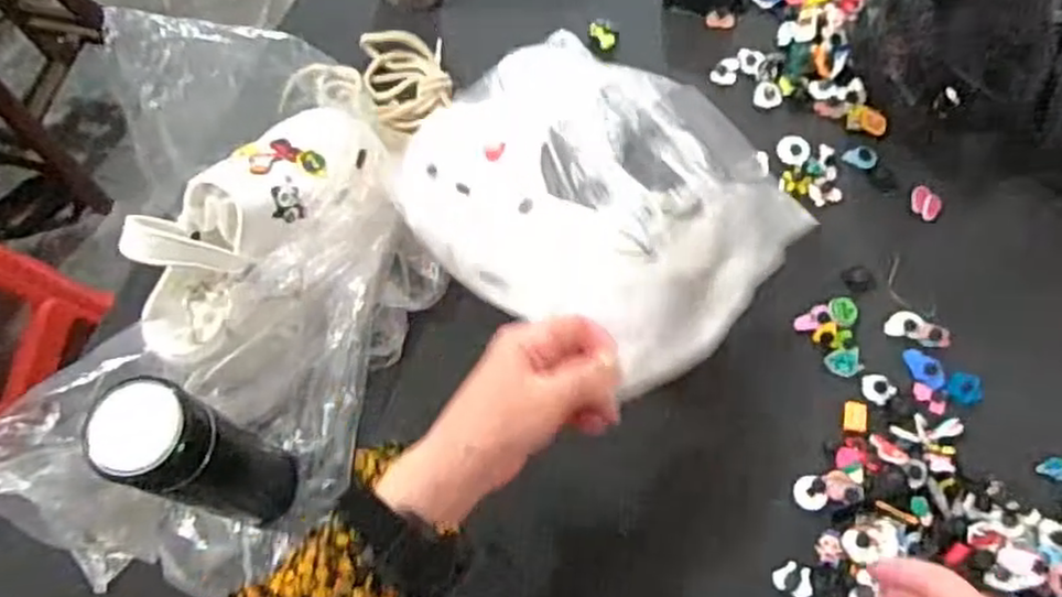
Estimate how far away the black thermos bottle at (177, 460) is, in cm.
52.6
